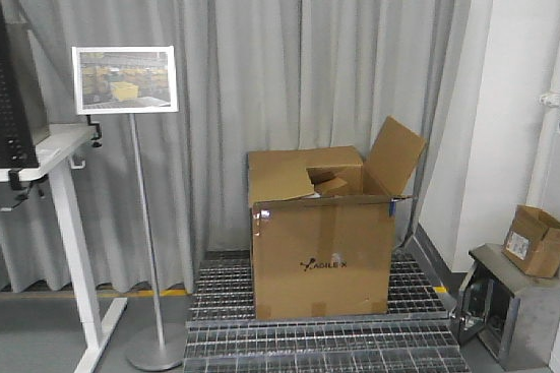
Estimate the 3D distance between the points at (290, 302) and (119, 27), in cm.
122.9
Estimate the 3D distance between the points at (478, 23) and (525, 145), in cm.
53.9
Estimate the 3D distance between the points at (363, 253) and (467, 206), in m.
0.730
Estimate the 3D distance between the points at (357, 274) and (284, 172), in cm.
48.6
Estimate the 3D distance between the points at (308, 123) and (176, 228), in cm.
76.2
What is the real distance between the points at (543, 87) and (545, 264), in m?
0.708
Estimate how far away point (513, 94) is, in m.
2.020
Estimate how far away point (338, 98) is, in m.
2.153
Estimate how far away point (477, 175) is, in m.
2.166
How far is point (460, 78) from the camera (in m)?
2.186
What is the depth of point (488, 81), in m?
1.999
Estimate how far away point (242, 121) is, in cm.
216.7
